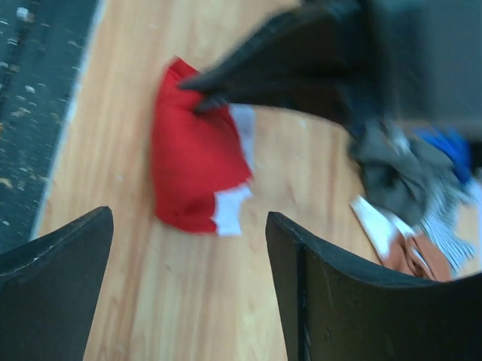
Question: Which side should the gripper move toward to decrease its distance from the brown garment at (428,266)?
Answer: Right

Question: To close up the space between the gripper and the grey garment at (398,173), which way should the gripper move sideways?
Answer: Right

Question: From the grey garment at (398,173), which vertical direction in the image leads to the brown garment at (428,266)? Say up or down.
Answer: Down

